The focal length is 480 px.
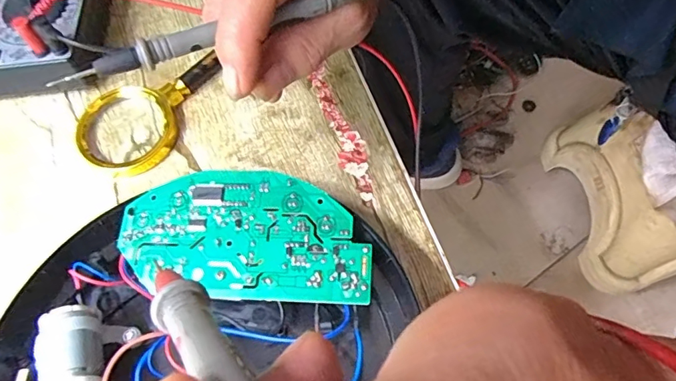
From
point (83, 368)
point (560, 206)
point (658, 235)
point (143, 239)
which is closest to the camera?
point (83, 368)

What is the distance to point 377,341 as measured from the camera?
26.3 cm

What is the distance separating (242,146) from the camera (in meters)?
0.34

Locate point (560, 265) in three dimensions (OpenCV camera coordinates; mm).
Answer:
(362, 123, 787)

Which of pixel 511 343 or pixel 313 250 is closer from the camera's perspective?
pixel 511 343

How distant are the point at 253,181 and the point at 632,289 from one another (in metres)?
0.70

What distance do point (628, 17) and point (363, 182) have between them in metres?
0.31

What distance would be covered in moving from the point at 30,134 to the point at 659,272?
79.0 centimetres

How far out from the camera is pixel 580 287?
2.542 ft

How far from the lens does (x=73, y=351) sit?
0.23 meters

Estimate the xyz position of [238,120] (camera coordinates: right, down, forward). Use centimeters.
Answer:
(-7.2, -5.1, 35.3)

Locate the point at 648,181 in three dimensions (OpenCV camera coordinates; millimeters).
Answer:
(373, -11, 579)

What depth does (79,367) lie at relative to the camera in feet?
0.76

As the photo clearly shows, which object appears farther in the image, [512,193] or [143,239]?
[512,193]

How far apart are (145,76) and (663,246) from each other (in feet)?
2.21

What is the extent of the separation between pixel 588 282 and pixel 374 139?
60.2 cm

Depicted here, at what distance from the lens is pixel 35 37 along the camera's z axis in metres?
0.32

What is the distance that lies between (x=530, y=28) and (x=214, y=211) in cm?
36.2

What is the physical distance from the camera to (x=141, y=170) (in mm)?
337

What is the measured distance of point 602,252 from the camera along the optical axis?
28.70 inches

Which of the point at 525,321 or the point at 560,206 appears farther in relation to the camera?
the point at 560,206

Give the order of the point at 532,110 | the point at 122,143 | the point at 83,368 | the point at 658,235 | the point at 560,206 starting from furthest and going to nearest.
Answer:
the point at 532,110
the point at 560,206
the point at 658,235
the point at 122,143
the point at 83,368

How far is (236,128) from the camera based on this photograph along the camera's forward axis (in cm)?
35.0
